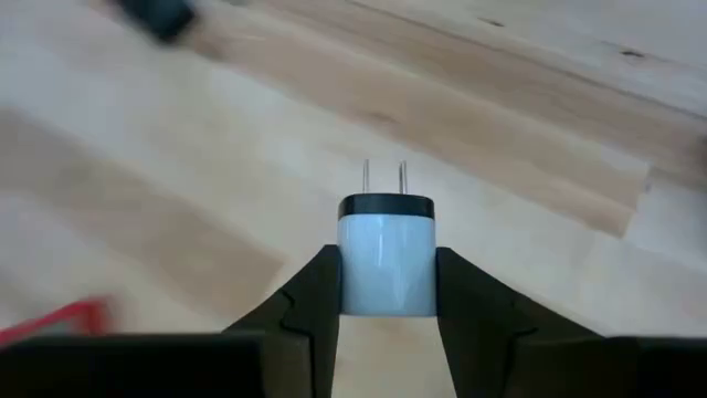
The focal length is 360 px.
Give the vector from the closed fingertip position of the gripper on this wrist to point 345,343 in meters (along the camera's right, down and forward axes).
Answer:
(-0.015, 0.054, 0.072)

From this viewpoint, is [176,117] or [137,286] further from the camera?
[176,117]

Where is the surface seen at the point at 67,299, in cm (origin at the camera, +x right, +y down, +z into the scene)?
(-16.7, 5.8, 20.8)

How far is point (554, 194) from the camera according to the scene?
0.611ft

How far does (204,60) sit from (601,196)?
0.25m

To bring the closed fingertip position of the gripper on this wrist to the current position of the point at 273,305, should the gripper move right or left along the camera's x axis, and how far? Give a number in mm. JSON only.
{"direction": "left", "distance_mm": 26}

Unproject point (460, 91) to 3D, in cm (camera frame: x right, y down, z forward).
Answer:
(6.2, -6.3, 20.8)

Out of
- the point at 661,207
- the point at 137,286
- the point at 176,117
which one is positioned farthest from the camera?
the point at 176,117

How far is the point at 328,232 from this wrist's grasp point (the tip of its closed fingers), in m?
0.09

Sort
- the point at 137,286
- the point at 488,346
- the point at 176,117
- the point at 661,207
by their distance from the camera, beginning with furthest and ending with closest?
the point at 176,117, the point at 137,286, the point at 661,207, the point at 488,346

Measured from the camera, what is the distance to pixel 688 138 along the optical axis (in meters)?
0.18

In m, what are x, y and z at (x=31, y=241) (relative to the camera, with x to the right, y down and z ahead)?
(-0.201, 0.026, 0.222)

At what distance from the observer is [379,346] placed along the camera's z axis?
17.9 centimetres

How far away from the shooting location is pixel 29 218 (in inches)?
8.90

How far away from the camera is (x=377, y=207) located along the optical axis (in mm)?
104

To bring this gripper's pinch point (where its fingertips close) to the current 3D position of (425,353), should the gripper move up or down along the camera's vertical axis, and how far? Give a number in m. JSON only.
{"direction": "down", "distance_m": 0.056}

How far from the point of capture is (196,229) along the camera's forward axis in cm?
20.8

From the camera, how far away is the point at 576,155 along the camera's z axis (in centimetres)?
19.0

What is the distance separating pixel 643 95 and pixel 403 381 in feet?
0.65

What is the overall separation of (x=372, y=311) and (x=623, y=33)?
22.3cm

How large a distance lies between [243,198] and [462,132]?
13.1 centimetres

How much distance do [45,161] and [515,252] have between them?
295mm

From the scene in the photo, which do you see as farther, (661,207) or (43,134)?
(43,134)

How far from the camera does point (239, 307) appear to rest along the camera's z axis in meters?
0.19

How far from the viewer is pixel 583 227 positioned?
18.0 cm

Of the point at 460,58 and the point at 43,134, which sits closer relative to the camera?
the point at 460,58

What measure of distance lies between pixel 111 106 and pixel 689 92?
346 mm
